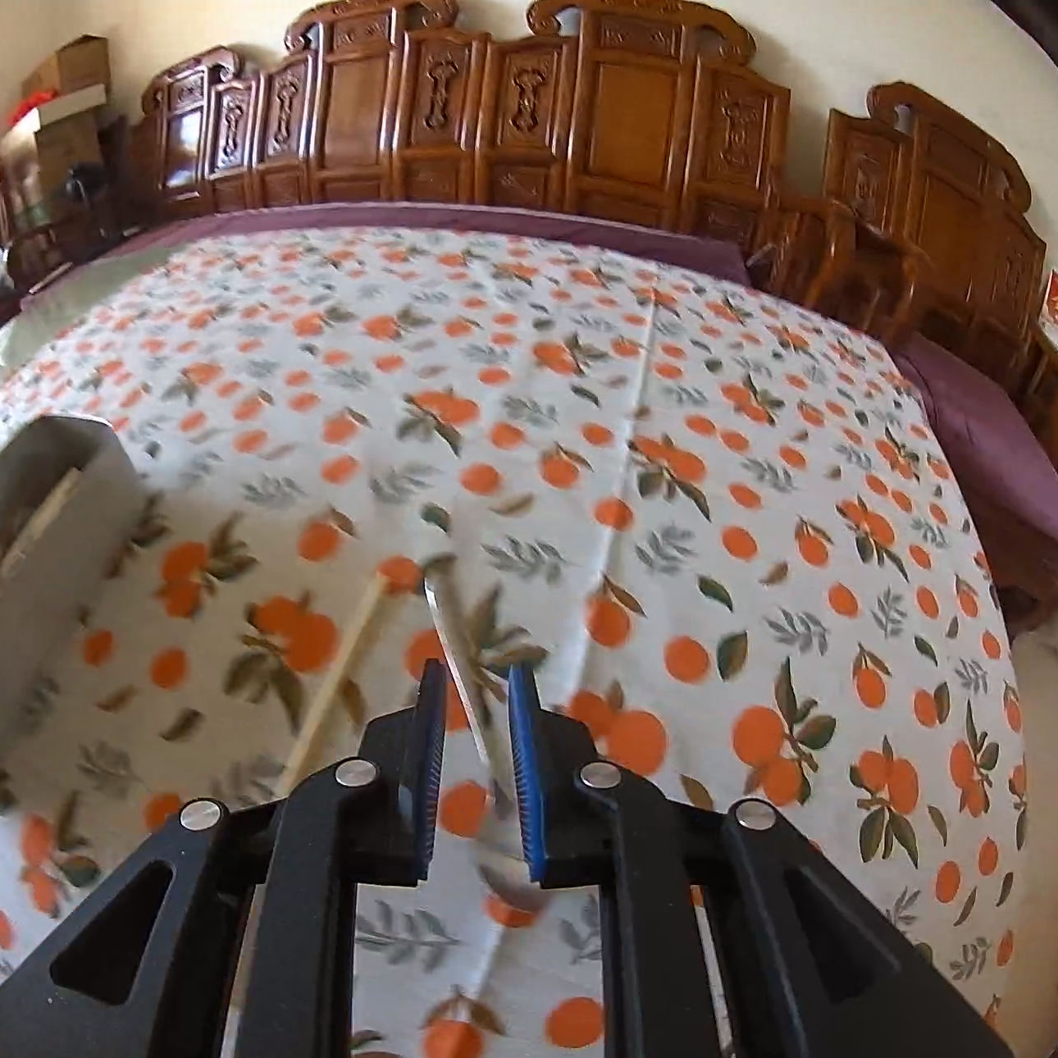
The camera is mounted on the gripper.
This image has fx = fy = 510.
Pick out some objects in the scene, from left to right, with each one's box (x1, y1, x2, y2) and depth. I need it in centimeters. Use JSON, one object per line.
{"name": "purple seat cushion", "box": [115, 202, 750, 286], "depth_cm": 79.9}
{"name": "wooden chopstick", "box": [275, 572, 389, 797], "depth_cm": 17.1}
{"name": "metal spoon", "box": [424, 567, 549, 912], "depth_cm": 15.4}
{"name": "wooden chair", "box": [749, 189, 855, 309], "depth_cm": 54.1}

